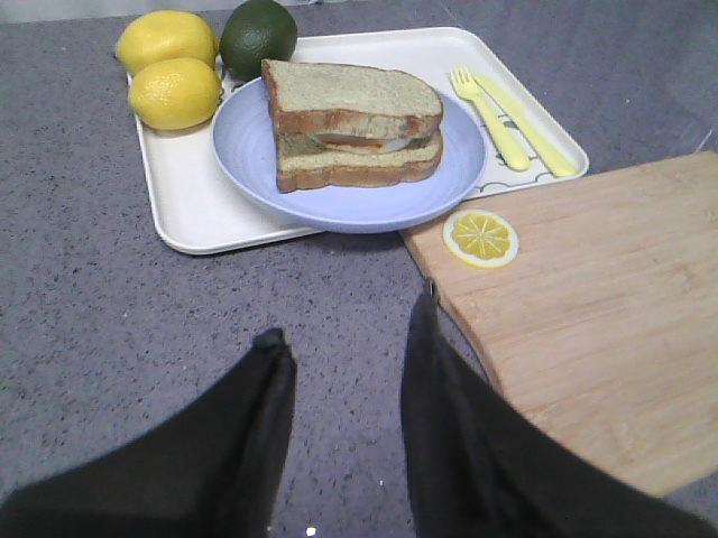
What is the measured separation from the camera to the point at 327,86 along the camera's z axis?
43.1cm

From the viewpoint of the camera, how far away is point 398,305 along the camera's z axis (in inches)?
15.22

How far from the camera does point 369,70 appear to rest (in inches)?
18.82

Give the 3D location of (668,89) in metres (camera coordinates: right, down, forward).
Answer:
(0.347, -0.175, 0.625)

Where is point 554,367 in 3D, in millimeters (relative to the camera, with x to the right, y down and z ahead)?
(122, 77, 348)

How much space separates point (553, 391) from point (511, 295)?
7.3 centimetres

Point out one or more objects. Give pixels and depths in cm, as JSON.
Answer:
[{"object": "white tray", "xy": [203, 207], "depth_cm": 42.7}, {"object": "sandwich", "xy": [355, 123], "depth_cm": 40.7}, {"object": "blue plate", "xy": [339, 207], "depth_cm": 42.3}, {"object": "counter", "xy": [102, 336], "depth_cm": 34.6}]

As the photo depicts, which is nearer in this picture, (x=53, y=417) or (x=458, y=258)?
(x=53, y=417)

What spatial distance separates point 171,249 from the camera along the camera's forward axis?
15.67 inches

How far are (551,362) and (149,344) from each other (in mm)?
253

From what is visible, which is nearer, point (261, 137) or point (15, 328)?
point (15, 328)

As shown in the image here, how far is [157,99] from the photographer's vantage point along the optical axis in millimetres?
447

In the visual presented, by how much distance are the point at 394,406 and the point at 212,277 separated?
6.04 inches

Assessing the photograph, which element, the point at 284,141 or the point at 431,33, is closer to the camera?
the point at 284,141

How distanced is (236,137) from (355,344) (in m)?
0.213

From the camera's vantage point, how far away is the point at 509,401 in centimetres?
32.8

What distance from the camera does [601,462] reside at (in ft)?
1.017

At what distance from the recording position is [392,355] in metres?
0.359
